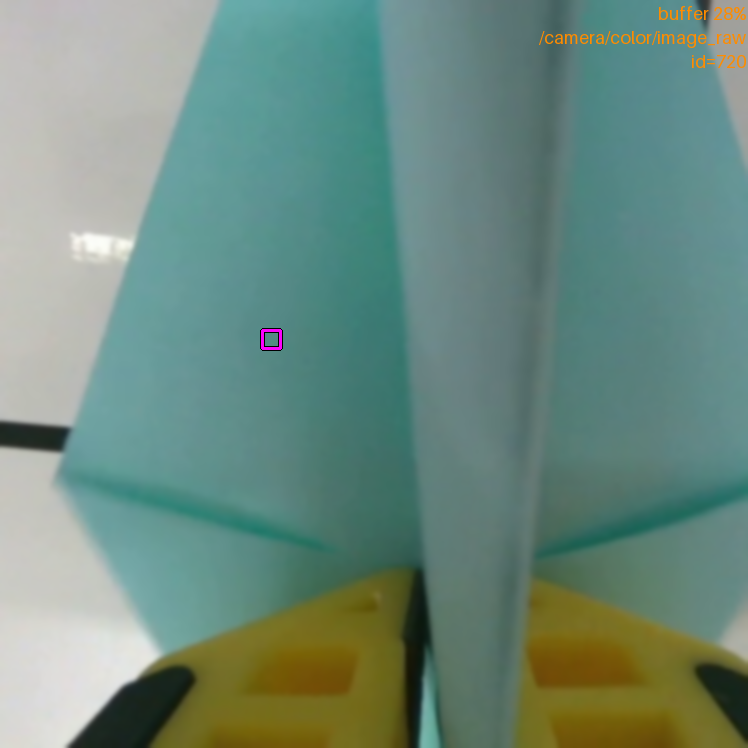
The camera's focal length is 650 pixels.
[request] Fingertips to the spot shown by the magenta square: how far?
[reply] It's 44 millimetres.
